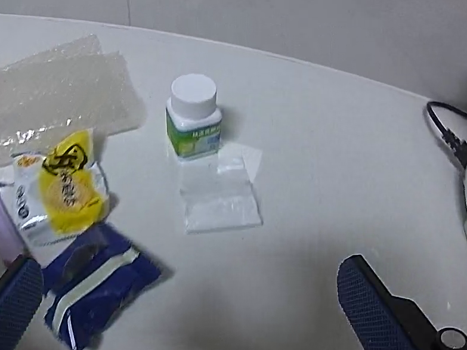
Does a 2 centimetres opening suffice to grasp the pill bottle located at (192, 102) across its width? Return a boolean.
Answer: false
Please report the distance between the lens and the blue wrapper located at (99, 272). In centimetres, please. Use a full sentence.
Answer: The camera is separated from the blue wrapper located at (99, 272) by 23.4 centimetres.
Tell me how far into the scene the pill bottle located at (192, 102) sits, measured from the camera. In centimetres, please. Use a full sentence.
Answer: The pill bottle located at (192, 102) sits 28.2 centimetres from the camera.
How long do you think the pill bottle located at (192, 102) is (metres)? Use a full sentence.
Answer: The longest measurement of the pill bottle located at (192, 102) is around 0.072 metres.
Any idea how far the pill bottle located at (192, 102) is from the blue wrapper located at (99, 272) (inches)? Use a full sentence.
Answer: A string stretched from the pill bottle located at (192, 102) to the blue wrapper located at (99, 272) would measure 5.6 inches.
